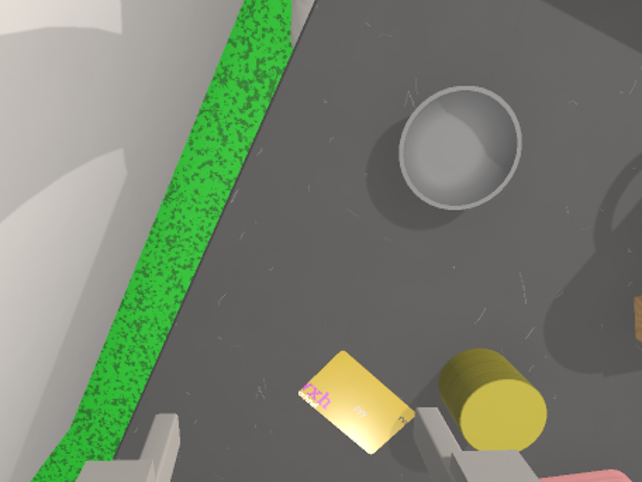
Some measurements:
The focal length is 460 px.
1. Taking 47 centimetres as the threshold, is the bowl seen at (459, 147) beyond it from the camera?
no
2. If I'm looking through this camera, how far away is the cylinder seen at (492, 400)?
33.7 centimetres
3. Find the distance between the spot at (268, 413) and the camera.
38.3 centimetres
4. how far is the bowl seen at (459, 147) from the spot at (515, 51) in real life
7.3 centimetres
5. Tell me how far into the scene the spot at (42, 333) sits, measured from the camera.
60.1 centimetres
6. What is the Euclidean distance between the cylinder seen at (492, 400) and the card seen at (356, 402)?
10.4 centimetres
